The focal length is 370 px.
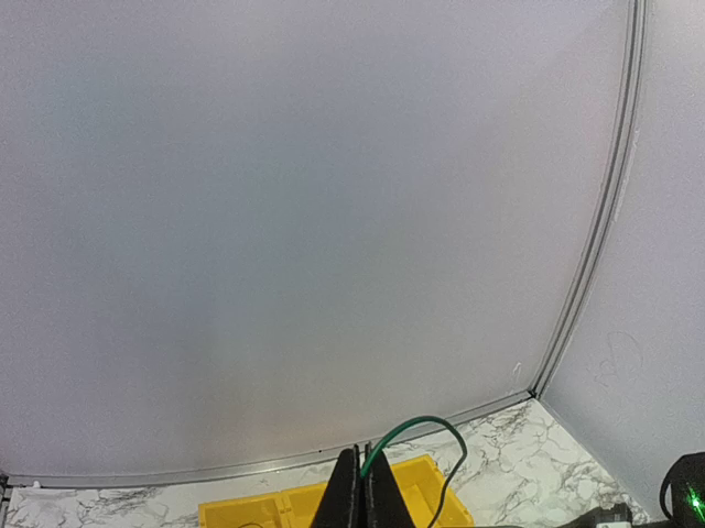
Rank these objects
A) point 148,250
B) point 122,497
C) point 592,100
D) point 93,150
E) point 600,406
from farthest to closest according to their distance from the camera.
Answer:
point 600,406, point 592,100, point 122,497, point 148,250, point 93,150

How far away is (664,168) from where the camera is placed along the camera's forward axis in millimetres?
497

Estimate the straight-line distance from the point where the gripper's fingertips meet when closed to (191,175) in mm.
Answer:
356

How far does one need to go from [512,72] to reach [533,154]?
5.35 inches

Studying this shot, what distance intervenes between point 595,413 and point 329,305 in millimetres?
643

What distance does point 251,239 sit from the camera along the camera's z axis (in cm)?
41.6

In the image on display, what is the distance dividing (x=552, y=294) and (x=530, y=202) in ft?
0.770

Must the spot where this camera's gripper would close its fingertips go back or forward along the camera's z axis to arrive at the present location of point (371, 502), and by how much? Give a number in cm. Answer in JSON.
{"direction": "back", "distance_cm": 2.6}

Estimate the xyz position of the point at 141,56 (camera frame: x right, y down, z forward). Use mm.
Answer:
(-216, -213, 283)

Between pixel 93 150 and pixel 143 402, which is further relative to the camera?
pixel 143 402

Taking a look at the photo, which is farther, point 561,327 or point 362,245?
point 561,327

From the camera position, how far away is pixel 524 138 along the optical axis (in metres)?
0.496

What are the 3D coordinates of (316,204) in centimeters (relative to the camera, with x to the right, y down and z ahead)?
(-5.0, -7.8, 42.6)

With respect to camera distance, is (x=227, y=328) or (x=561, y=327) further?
(x=561, y=327)

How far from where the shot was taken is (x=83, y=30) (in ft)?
0.799

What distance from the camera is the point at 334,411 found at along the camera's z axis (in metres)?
0.591

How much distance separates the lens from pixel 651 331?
549 mm

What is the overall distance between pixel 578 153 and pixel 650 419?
1.745ft

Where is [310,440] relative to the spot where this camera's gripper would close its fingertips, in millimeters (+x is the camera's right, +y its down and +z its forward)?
(-87, 243, 510)

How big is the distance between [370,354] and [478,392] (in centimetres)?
31.3

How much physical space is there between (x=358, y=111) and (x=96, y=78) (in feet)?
0.950

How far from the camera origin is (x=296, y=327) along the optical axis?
49.0 cm

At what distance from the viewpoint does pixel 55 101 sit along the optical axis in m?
0.263

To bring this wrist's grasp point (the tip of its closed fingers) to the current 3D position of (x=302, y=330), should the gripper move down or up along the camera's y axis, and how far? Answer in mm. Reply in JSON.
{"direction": "down", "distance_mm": 27}

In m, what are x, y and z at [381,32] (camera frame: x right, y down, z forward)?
(0.025, -0.270, 0.360)

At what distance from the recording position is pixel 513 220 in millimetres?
556

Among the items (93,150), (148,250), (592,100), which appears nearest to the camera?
(93,150)
